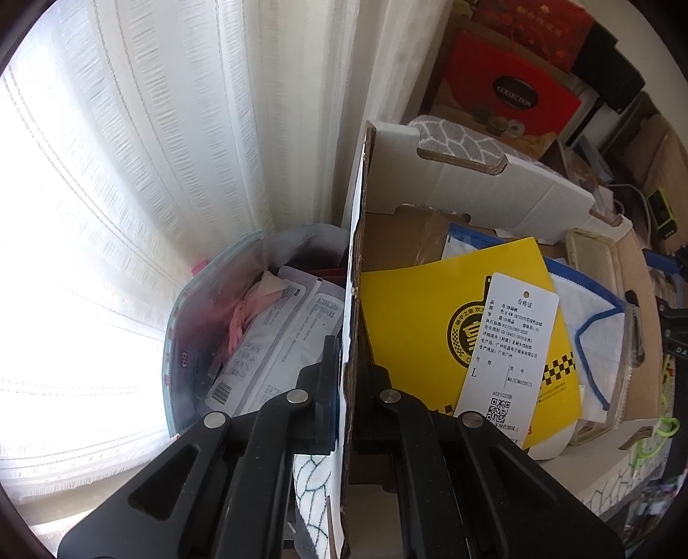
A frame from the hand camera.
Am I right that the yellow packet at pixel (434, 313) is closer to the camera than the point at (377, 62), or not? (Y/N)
Y.

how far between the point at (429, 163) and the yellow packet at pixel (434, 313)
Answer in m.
0.079 metres.

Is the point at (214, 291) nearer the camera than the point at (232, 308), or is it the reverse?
The point at (214, 291).

